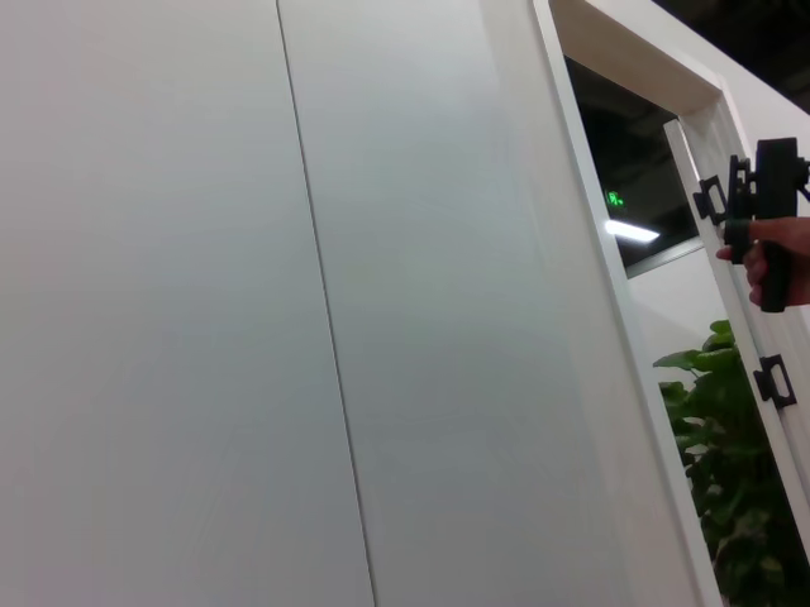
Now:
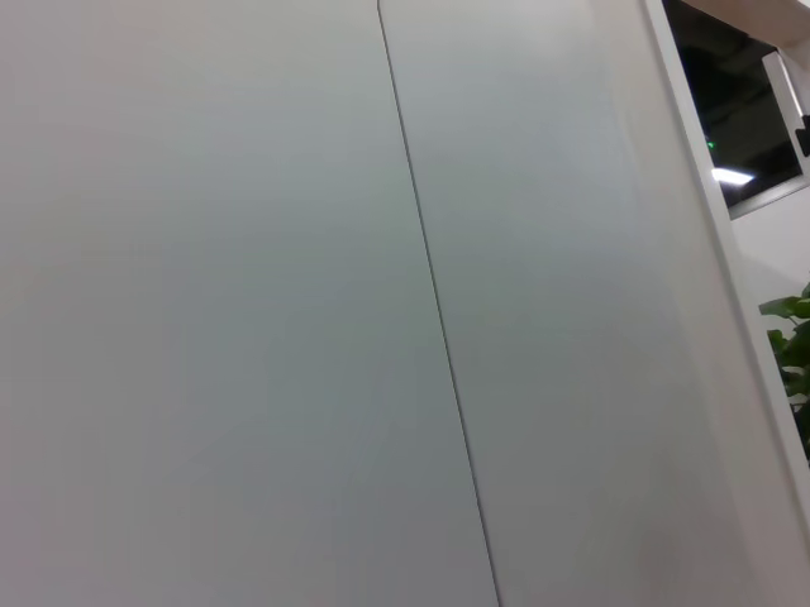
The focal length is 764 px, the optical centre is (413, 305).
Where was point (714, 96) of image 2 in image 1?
[623, 157]
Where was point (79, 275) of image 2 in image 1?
out of view
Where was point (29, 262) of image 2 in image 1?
out of view
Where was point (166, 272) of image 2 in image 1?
[45, 319]
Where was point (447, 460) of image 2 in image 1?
[338, 515]
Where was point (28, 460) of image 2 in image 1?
out of view
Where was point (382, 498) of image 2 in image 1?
[268, 556]
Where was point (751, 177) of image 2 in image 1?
[657, 234]
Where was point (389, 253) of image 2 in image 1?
[287, 303]
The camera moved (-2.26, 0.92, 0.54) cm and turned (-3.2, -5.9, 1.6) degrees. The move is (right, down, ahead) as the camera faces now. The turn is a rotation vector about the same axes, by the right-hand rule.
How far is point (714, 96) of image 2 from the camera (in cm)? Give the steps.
In image 1: (623, 157)
Lens distortion: small
With the camera's turn undone = (623, 157) rotated by (3.2, 5.9, -1.6) degrees = (709, 99)
Disparity in x = 709 - 714 = -5 px, too small to triangulate
Estimated depth ~ 632.9 cm
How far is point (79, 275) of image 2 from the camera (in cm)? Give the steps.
In image 1: out of view, so can't triangulate
Estimated depth ~ 56.1 cm
